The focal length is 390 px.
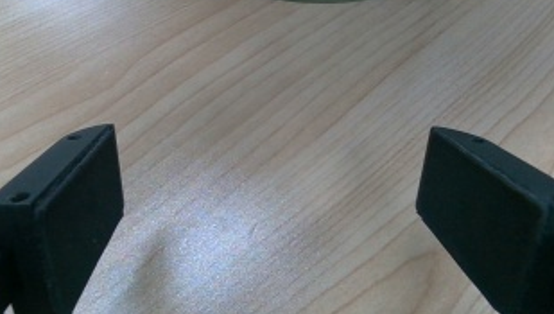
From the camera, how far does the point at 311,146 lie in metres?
0.14

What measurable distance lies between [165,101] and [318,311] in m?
0.09

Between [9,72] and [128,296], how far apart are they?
0.347 ft

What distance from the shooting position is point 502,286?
0.08 meters

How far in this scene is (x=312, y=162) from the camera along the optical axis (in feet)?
0.46

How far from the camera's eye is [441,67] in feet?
0.56

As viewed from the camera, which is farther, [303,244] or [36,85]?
[36,85]

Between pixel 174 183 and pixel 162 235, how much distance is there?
1.9cm

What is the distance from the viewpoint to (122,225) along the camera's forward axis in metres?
0.12

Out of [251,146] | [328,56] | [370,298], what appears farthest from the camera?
[328,56]

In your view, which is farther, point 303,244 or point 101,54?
point 101,54

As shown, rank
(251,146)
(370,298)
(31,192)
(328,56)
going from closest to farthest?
(31,192), (370,298), (251,146), (328,56)

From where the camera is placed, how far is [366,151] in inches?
5.70

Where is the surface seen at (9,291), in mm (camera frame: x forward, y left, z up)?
(66, 48, -24)

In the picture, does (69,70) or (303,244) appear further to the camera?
(69,70)

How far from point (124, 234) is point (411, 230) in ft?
0.31

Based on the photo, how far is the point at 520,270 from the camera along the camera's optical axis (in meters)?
0.07

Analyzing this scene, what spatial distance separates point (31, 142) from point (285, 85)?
0.322 feet

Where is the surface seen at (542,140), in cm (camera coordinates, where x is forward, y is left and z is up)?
(15.3, -10.0, 0.6)

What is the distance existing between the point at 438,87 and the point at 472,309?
8.6cm

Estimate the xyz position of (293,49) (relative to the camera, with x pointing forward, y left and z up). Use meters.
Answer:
(0.167, -0.006, 0.046)

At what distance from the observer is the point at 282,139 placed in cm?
14.5

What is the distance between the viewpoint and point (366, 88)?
0.16m
